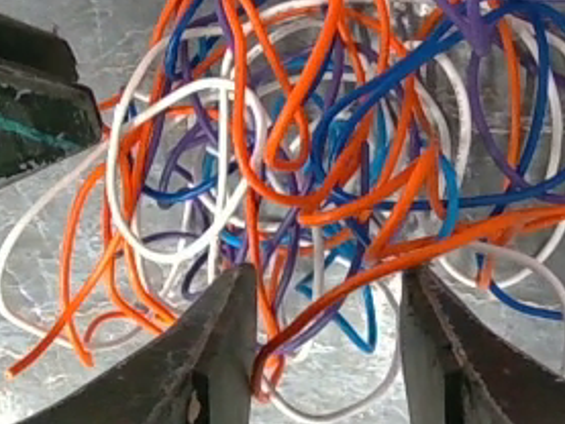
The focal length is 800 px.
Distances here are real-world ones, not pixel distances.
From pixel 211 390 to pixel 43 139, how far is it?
0.080 metres

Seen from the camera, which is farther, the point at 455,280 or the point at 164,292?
the point at 164,292

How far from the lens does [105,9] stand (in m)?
0.215

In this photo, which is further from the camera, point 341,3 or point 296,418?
point 296,418

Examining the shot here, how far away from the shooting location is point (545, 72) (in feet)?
0.505

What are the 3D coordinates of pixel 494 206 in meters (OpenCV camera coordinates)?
(0.045, -0.001, 0.168)

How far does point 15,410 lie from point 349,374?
0.417ft

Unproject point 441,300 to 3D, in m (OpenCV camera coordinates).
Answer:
(0.025, 0.014, 0.123)

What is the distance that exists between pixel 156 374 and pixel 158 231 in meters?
0.127

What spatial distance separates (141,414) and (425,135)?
0.311 ft

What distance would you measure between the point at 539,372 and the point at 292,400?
128 mm

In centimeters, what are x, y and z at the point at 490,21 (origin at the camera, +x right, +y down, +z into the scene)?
(4.0, -3.7, 15.0)

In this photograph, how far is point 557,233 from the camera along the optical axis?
16.8cm

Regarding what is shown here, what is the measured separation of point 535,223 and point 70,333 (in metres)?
0.141

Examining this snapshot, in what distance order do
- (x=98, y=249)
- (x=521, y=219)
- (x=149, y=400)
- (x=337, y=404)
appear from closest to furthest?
(x=149, y=400) < (x=521, y=219) < (x=337, y=404) < (x=98, y=249)

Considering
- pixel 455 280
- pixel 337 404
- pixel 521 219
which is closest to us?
pixel 521 219

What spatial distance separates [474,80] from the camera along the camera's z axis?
15.9 centimetres

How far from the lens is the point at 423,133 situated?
16.0 centimetres

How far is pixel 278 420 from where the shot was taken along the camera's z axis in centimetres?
21.9

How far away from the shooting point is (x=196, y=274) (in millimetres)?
214

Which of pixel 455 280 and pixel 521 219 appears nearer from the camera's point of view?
pixel 521 219

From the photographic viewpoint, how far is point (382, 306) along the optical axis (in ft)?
0.639

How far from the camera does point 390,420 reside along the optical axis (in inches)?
7.96
